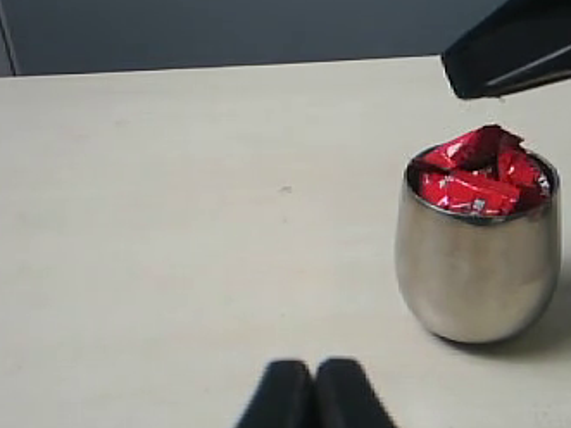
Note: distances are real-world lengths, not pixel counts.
Measure how far the point at 354,399 and the point at 299,287 are from each other. Approx. 13.9 in
How far away from the viewer does the point at 535,280 sit? Approx. 14.9 in
How far does the point at 416,408 lie from the point of view of this shot? Approx. 14.8 in
